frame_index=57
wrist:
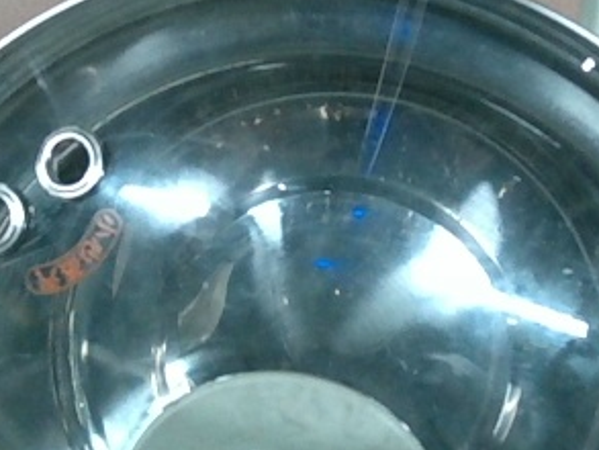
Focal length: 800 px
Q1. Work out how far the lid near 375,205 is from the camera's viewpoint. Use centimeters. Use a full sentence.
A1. The camera sees the lid near 375,205 at a depth of 17.6 cm.

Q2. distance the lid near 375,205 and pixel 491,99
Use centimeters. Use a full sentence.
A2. Taking depth into account, the lid near 375,205 and pixel 491,99 are 3.6 cm apart.

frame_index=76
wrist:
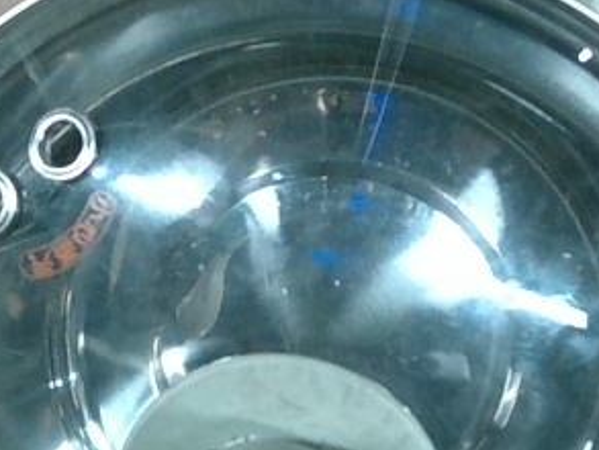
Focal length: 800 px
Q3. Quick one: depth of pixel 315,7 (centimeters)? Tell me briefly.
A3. The camera's distance to pixel 315,7 comes out to 17.3 cm.

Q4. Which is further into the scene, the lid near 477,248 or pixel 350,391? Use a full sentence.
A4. Comparing how far the lid near 477,248 and pixel 350,391 are from the camera, the farther is the lid near 477,248.

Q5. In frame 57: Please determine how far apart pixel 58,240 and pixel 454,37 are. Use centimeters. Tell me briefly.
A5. The Euclidean distance from pixel 58,240 to pixel 454,37 measures 10.1 cm.

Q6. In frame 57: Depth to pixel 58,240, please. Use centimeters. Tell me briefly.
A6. Along the camera's viewing axis, pixel 58,240 is 18.5 cm out.

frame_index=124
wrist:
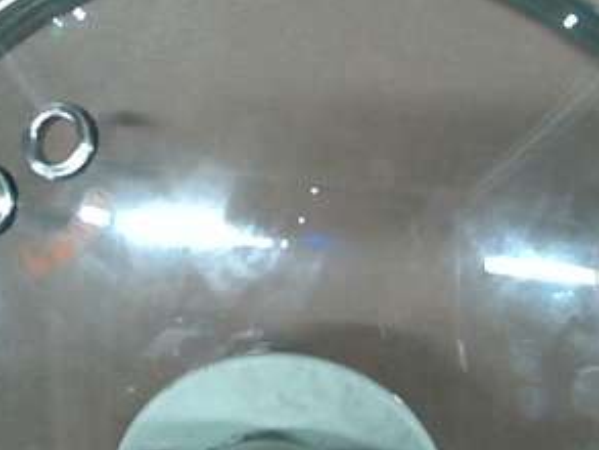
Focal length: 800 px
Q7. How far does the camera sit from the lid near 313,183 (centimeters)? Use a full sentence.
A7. The camera sees the lid near 313,183 at a depth of 18.3 cm.

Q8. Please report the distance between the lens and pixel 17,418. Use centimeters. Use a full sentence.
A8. From the look of it, pixel 17,418 is 20.0 cm from the camera.

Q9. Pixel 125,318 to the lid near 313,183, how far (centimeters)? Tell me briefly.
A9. Pixel 125,318 and the lid near 313,183 are 5.7 cm apart.

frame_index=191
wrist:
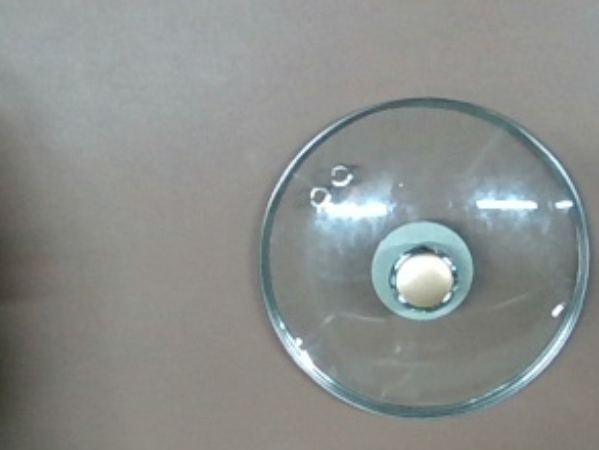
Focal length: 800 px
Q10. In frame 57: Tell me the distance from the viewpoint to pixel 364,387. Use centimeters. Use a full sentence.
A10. Seen from the camera, pixel 364,387 lies at a depth of 18.2 cm.

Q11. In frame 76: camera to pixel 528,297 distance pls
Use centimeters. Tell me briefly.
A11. From the lens, pixel 528,297 is about 18.4 cm away.

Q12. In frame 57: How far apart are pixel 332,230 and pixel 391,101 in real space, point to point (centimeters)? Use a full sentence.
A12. The actual distance between pixel 332,230 and pixel 391,101 is close to 3.1 cm.

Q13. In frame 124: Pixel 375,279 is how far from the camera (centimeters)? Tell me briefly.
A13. Pixel 375,279 has a depth from the camera of 18.8 cm.

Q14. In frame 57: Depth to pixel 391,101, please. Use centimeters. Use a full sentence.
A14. Relative to the camera, pixel 391,101 sits at a depth of 17.6 cm.

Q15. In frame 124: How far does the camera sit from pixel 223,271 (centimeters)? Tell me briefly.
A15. Pixel 223,271 lies at roughly 19.0 cm from the camera.

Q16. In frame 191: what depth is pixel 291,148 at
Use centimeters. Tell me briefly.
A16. The range from the camera to pixel 291,148 is 58.0 cm.

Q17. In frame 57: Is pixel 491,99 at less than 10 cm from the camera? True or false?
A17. false

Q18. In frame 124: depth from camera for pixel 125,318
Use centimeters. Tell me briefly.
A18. From the lens, pixel 125,318 is about 19.3 cm away.

